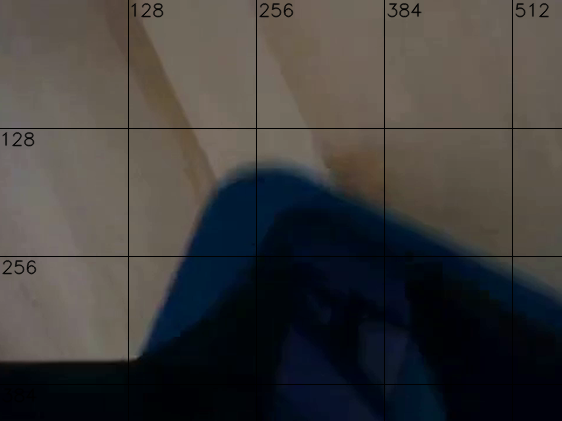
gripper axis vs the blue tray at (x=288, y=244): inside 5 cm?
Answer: Yes
